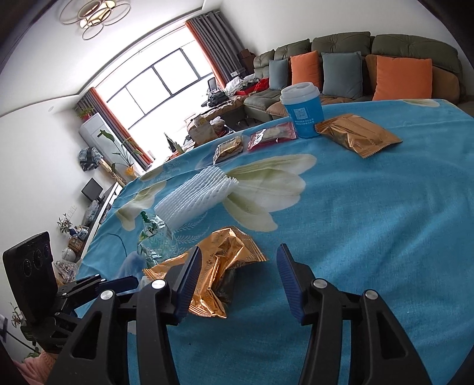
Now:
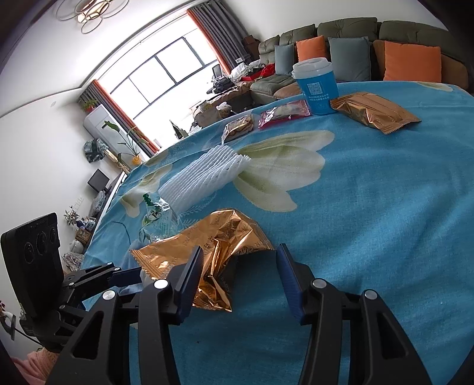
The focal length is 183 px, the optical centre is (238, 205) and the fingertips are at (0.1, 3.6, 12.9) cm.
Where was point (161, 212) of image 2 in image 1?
[157, 229]
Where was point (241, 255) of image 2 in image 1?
[236, 268]
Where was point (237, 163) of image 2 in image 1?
[226, 185]
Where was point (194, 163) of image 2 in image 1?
[187, 183]
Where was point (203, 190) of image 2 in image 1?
[195, 209]
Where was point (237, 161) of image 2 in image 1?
[226, 184]
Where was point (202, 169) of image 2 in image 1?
[195, 189]
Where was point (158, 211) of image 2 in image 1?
[154, 228]
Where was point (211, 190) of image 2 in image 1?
[203, 210]
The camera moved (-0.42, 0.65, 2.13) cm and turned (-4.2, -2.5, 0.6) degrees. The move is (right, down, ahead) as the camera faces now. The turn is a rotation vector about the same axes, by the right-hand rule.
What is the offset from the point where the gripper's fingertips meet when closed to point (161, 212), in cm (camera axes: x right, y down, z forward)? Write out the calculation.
Match in image 1: (157, 229)
Lens distortion: small
With the camera's turn undone = (157, 229) rotated by (4.2, 2.5, -0.6) degrees = (167, 216)
Disparity in x = 167 − 161 = 6 px, too small to triangulate
Estimated depth ≈ 17.4 cm
Right of the camera ≈ -7.8 cm
Down from the camera ≈ 0.8 cm
Offset = (right, down, depth) − fingertips = (-7.8, 0.8, 17.4) − (0.1, 3.6, 12.9) = (-7.9, -2.8, 4.5) cm
Is that point where the fingertips would close? no
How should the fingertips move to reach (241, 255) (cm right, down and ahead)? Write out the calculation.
Match in image 1: (236, 268)
Lens distortion: small
With the camera's turn undone = (236, 268) rotated by (4.2, 2.5, -0.6) degrees = (245, 253)
Disparity in x = 245 − 241 = 4 px, too small to triangulate
Estimated depth ≈ 13.8 cm
Right of the camera = (x − centre x) × depth / focal length = (241 − 238) × 13.8 / 183 = 0.2 cm
Down from the camera = (y − centre y) × depth / focal length = (255 − 205) × 13.8 / 183 = 3.8 cm
Offset = (right, down, depth) − fingertips = (0.2, 3.8, 13.8) − (0.1, 3.6, 12.9) = (0.1, 0.2, 0.9) cm
Is that point where the fingertips would close? maybe
